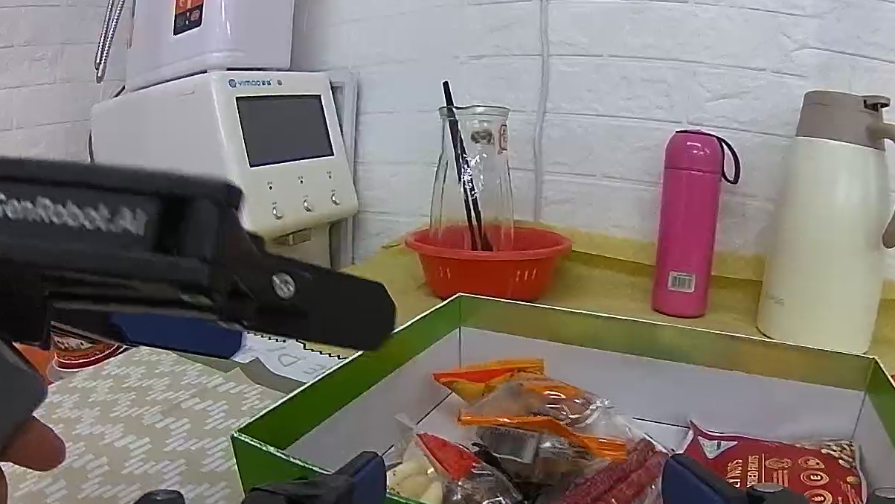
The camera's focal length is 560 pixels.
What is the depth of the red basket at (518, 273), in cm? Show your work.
Physical size ≈ 14.3 cm
Edge pixels: (420, 259), (556, 264)
Apparent size = sqrt((556 - 420)^2 + (264 - 259)^2) = 136 px
Distance from the camera = focal length * physical size / apparent size = 560 * 14.3 / 136 = 58.9 cm
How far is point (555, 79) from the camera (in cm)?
64.0
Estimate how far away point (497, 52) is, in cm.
65.7
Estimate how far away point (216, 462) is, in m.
0.279
